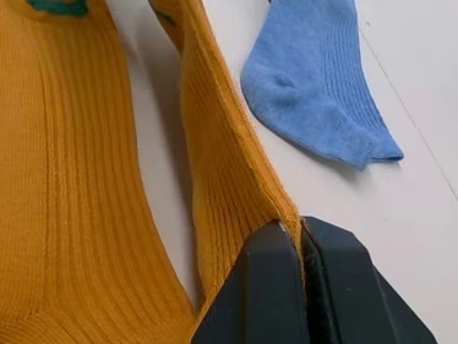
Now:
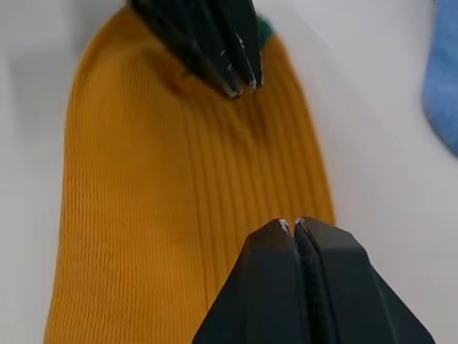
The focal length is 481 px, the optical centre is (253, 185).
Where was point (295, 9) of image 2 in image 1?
out of view
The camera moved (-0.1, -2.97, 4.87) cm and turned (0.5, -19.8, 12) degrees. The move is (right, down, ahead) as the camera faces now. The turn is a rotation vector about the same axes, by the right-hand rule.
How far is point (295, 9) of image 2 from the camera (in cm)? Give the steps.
Same point in image 1: out of view, so can't triangulate
Estimated depth: about 21.8 cm
